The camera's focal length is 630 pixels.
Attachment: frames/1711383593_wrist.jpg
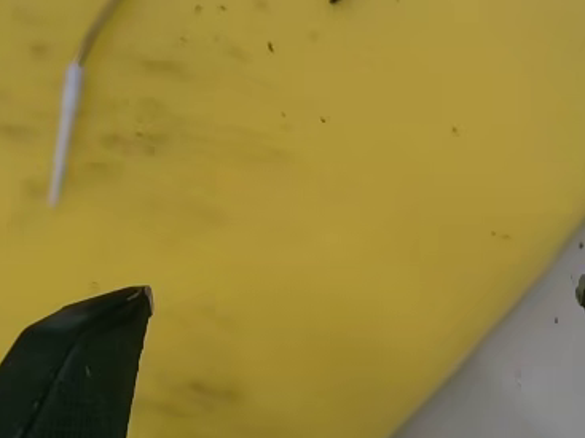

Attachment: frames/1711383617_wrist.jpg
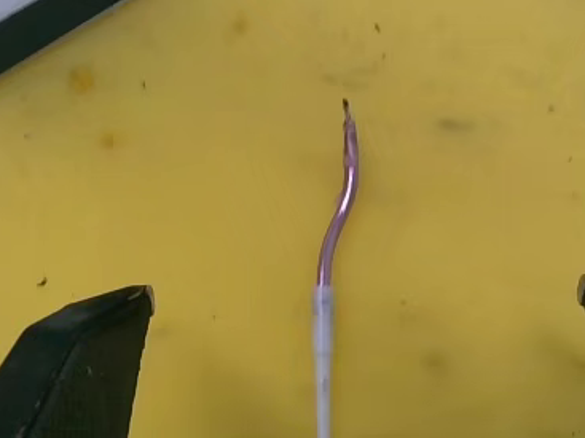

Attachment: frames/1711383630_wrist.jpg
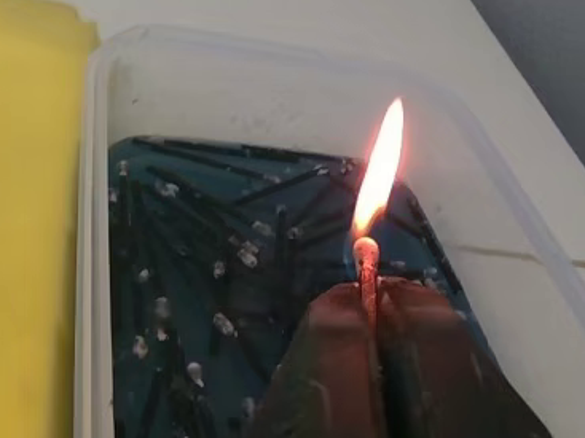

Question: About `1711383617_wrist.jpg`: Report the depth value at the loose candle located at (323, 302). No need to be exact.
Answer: Around 0.14 m.

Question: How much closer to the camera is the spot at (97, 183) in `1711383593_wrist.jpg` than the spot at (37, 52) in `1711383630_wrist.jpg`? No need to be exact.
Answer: 0.07 m.

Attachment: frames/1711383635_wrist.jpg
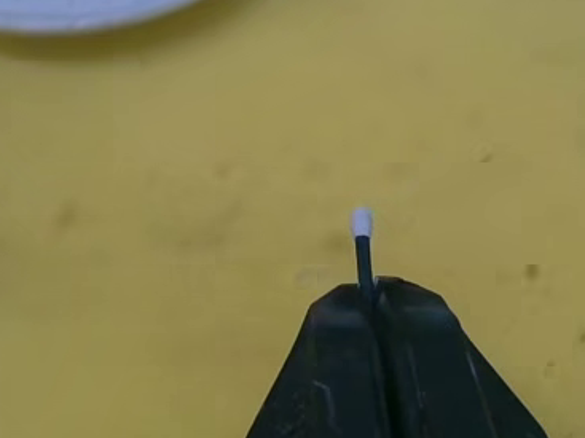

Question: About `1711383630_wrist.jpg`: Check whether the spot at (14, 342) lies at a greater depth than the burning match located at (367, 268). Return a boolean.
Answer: True

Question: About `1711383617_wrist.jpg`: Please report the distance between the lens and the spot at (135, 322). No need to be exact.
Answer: Around 0.10 m.

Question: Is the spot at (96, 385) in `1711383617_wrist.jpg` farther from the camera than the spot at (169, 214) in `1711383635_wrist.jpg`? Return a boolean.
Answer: False

